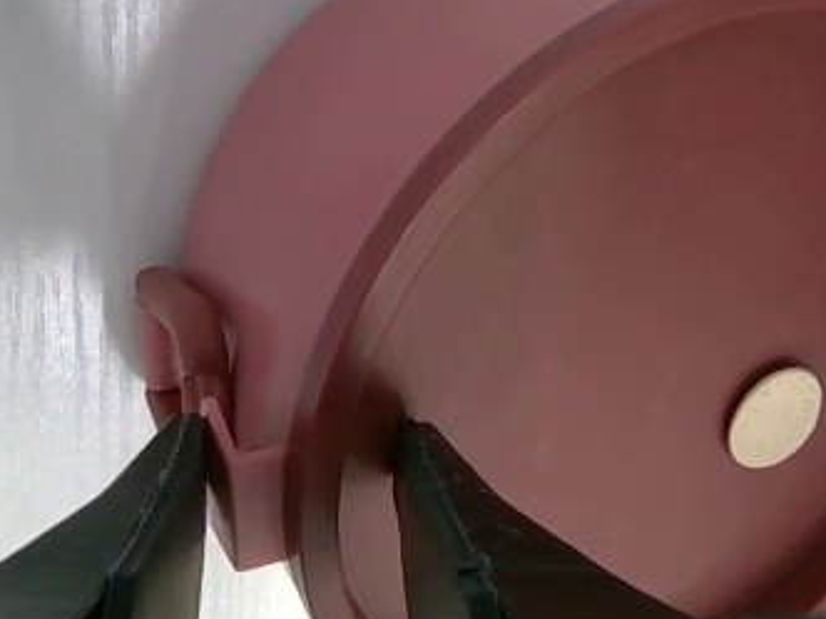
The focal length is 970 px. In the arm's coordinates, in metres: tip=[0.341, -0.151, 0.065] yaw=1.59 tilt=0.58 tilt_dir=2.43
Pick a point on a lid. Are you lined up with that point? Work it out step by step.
Lid: pixel (643, 287)
Spot straight below the gripper: (309, 447)
Error right in the picture ≈ 0.051 m
Error up in the picture ≈ 0.022 m
Picture right, in the arm's axes = (cos(yaw), sin(yaw)) = (cos(1.59), sin(1.59)) = (-0.019, 1.000)
Picture up, in the arm's axes = (-sin(yaw), cos(yaw)) = (-1.000, -0.019)
Move = error right · picture right + error up · picture up = 0.051 · (-0.019, 1.000) + 0.022 · (-1.000, -0.019) = (-0.023, 0.051) m
New position = tip + move = (0.341, -0.151) + (-0.023, 0.051) = (0.318, -0.100) m
Length of the move = √((-0.023)² + 0.051²) = 0.056 m
Lined up (within 0.02 m)? 0.056 ≥ 0.02, so no
